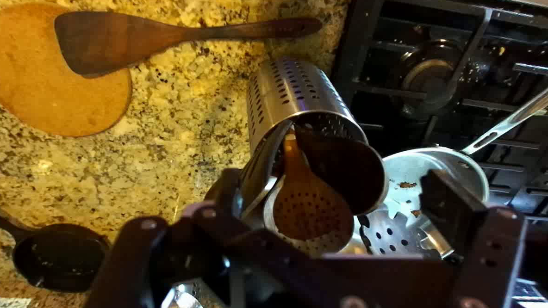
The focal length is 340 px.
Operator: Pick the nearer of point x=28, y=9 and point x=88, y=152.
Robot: point x=28, y=9
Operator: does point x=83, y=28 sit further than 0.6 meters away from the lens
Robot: Nope.
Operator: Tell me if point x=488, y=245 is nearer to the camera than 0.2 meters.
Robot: Yep.
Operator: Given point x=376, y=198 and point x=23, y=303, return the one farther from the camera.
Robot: point x=23, y=303
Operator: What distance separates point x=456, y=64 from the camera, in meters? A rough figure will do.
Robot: 0.49
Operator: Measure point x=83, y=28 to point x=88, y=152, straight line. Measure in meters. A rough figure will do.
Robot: 0.19
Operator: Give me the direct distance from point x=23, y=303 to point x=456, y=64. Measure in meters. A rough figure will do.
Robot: 0.83
